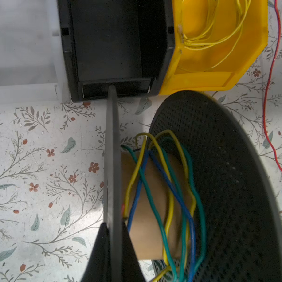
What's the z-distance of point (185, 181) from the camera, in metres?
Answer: 0.128 m.
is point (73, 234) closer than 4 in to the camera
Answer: No
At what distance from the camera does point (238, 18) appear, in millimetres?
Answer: It's about 237 mm away.
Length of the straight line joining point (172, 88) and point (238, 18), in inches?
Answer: That's roughly 4.6 in.
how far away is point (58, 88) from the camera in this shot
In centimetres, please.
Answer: I'd say 17.3 cm.
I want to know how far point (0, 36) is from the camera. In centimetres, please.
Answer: Depth: 18.1 cm.
